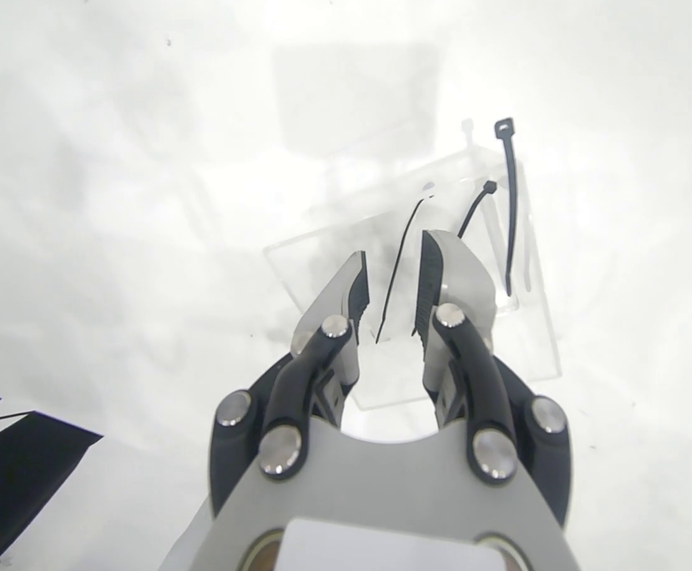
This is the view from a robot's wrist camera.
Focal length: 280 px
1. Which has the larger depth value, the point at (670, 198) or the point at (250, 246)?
point at (250, 246)
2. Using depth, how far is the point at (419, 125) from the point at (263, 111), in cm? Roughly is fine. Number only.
7
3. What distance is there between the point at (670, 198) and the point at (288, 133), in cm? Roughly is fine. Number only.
17
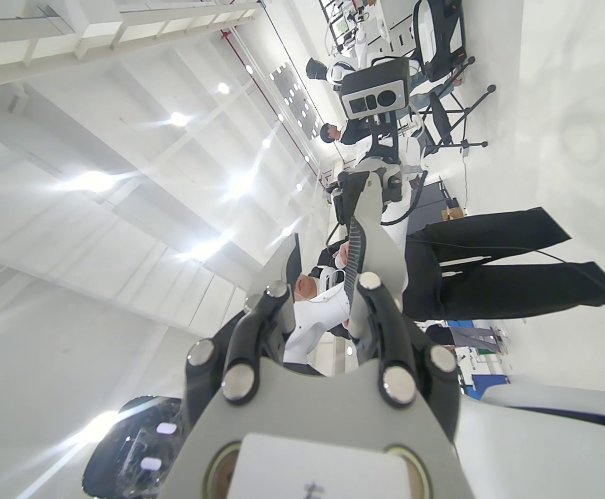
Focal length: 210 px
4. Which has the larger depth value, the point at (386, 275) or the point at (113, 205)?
point at (113, 205)
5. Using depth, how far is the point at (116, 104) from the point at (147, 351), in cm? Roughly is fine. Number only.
467
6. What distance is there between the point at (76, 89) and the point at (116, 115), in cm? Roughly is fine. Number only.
56
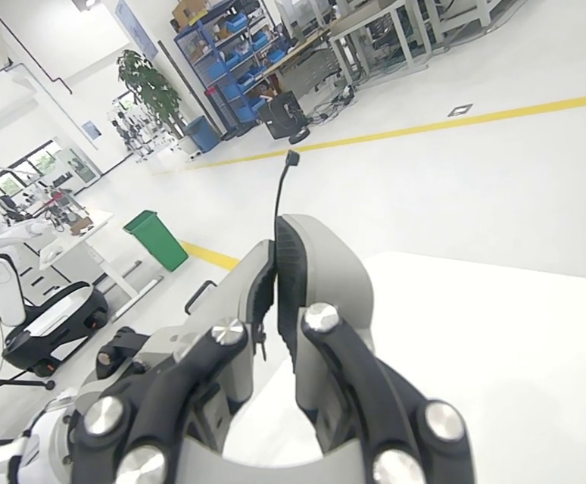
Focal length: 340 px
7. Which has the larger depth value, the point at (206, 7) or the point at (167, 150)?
point at (167, 150)
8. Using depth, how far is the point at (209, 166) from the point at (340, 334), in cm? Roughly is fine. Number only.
478
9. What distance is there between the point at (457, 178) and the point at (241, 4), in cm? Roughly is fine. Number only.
419
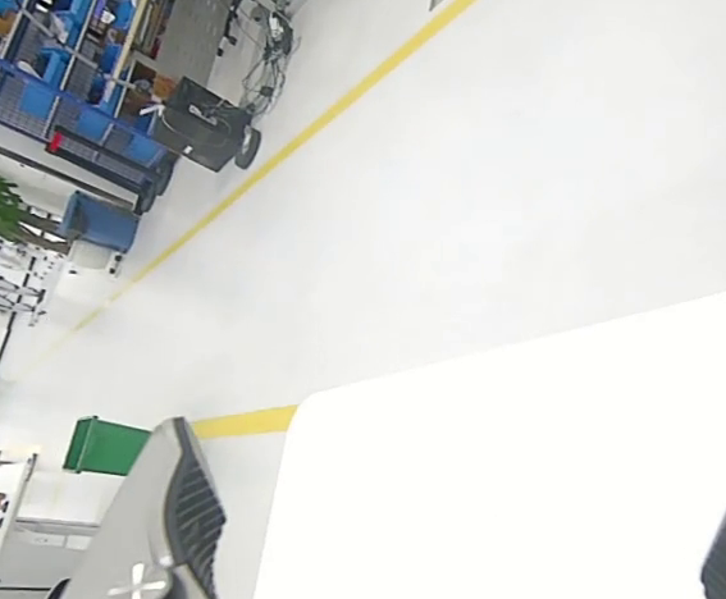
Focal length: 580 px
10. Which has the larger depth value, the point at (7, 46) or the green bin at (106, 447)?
point at (7, 46)
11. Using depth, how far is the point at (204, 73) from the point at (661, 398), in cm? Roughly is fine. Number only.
448
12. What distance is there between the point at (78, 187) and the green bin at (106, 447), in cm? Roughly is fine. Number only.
325
